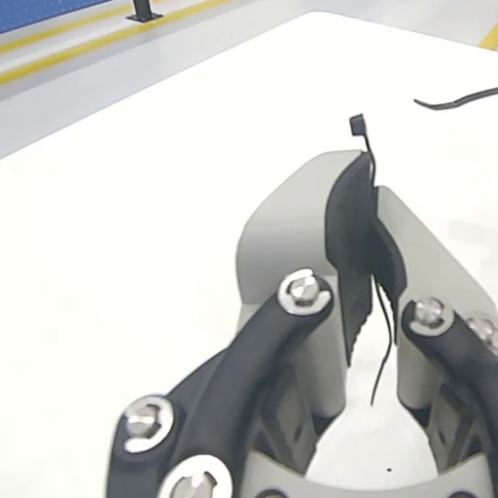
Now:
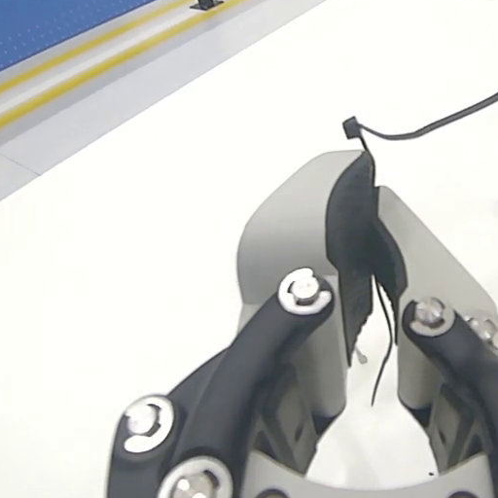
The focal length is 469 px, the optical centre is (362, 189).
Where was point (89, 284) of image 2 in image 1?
[39, 291]
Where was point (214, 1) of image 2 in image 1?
[153, 14]
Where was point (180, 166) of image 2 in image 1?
[138, 175]
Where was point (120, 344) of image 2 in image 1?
[76, 354]
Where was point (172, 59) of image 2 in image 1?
[105, 69]
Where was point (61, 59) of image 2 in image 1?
out of view
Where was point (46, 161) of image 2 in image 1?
out of view
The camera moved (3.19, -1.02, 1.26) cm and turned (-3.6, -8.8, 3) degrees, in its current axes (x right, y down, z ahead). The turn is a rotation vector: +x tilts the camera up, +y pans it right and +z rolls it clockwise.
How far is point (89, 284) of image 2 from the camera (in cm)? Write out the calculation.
Match in image 1: (39, 291)
Lens distortion: too large to triangulate
Depth ≈ 34.0 cm
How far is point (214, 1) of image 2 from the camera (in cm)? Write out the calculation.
Match in image 1: (153, 14)
Lens distortion: too large to triangulate
Depth ≈ 245.5 cm
